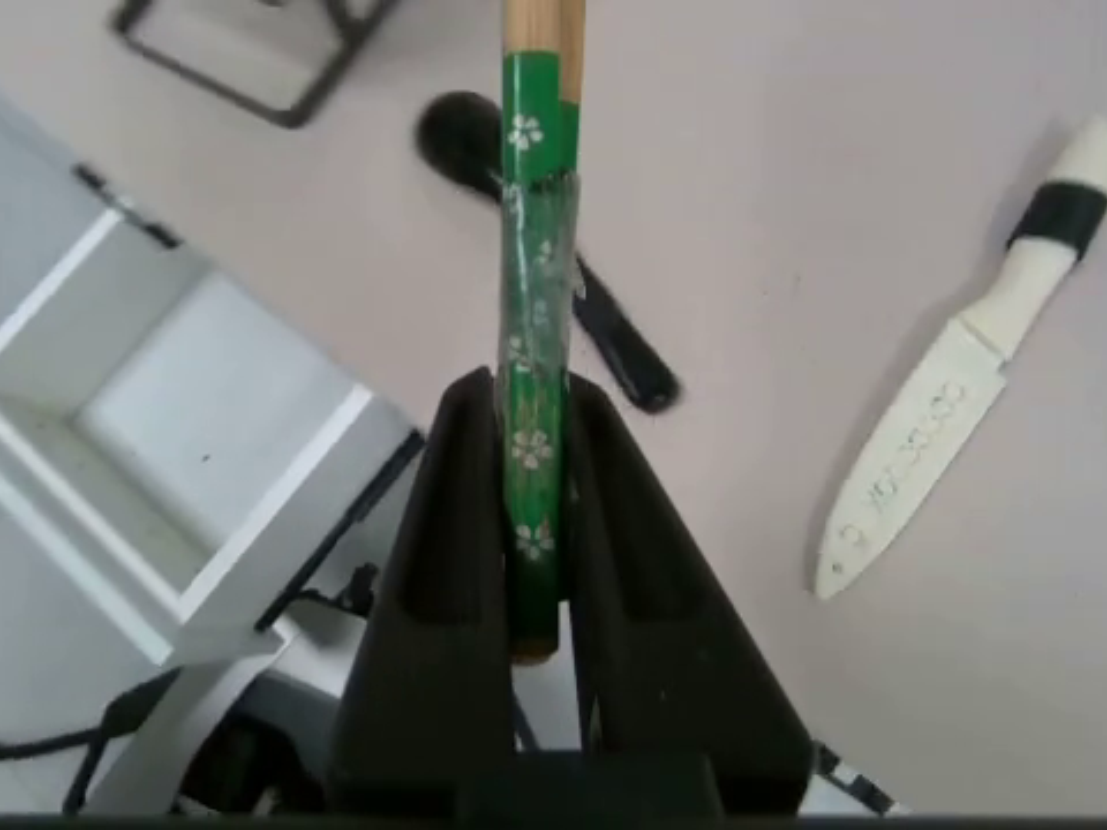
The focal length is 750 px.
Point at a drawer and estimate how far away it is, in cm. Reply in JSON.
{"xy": [148, 418], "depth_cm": 78.8}
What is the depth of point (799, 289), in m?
0.296
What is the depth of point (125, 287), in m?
0.736
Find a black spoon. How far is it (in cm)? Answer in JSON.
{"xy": [462, 116], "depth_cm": 31.8}
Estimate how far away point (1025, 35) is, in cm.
31.2
